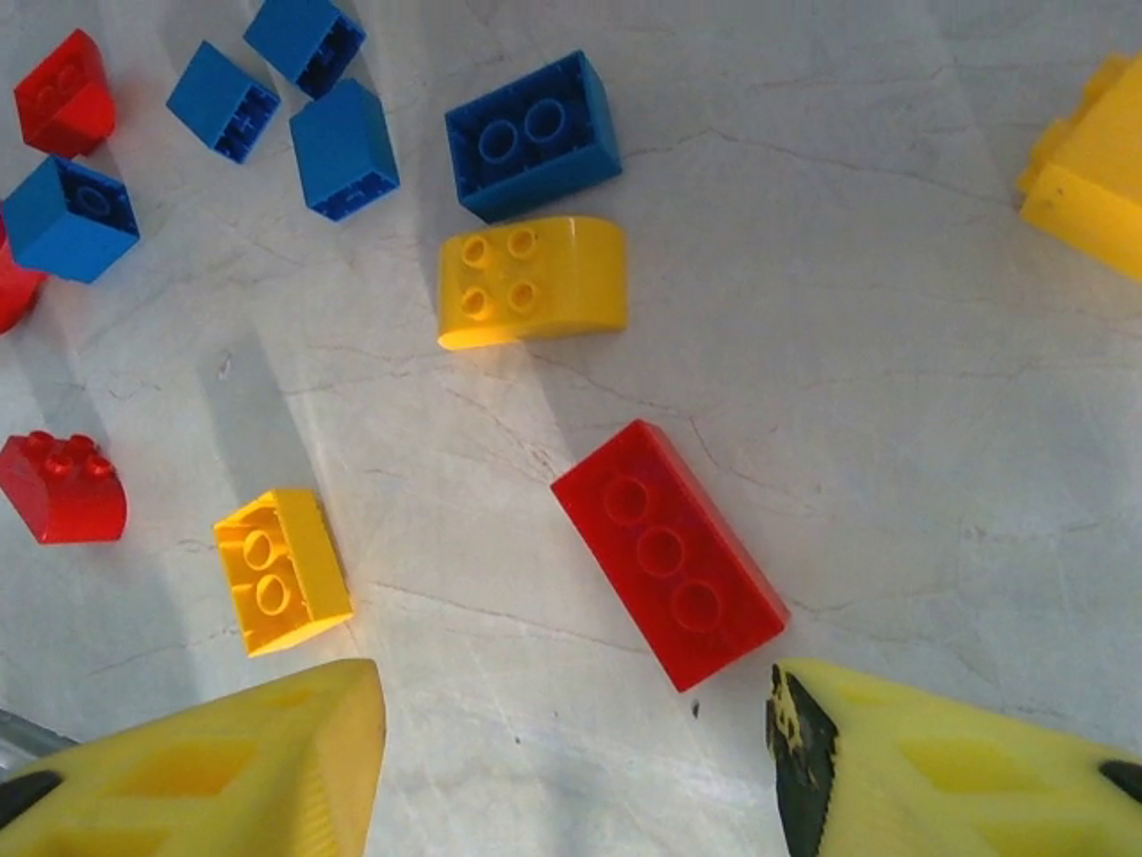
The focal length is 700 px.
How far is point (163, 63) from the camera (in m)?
0.315
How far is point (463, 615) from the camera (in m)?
0.227
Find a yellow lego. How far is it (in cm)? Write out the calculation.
Pixel: (532, 277)
Edges: (439, 291), (625, 269)
Span in pixels = √((625 - 439)² + (291 - 269)²) = 187 px
Physical span ≈ 5.9 cm
Depth = focal length × physical span / span in pixels = 700 × 5.9 / 187 = 22.1 cm
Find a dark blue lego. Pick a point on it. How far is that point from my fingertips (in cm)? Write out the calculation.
Where the fingertips would meet: at (574, 695), depth ≈ 9.3 cm
Dark blue lego: at (347, 165), depth ≈ 24.5 cm
Forward = object depth - fingertip depth = 24.5 - 9.3 = 15.2 cm
Right of the fingertips ≈ -7.7 cm
Down from the fingertips ≈ -12.8 cm
Distance = √(forward² + right² + down²) = √(15.2² + (-7.7)² + (-12.8)²) = 21.3 cm
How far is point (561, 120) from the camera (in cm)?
20.4
